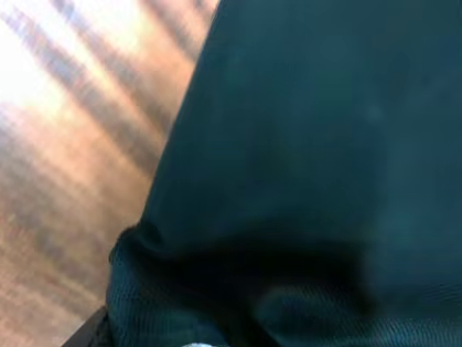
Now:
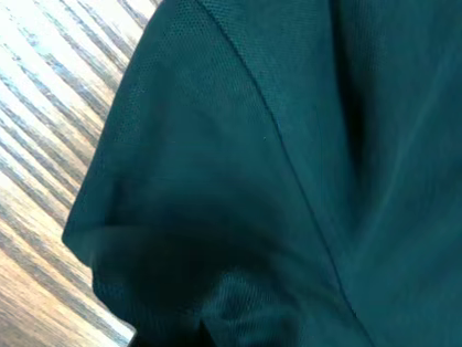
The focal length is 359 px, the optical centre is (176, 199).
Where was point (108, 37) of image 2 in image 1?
out of view
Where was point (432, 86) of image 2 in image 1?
out of view
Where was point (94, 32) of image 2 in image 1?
out of view
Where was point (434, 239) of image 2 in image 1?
out of view
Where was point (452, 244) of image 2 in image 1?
out of view
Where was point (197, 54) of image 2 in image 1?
out of view
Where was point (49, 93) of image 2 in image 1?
out of view
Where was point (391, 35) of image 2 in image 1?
out of view
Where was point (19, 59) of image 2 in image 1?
out of view
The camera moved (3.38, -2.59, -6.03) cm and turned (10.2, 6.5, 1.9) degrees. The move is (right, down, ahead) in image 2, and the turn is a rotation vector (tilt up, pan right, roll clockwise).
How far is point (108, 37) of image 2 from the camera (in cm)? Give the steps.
In image 1: out of view, so can't triangulate
Estimated depth: about 12.0 cm
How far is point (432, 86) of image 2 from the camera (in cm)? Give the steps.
In image 1: out of view, so can't triangulate
Estimated depth: about 14.4 cm
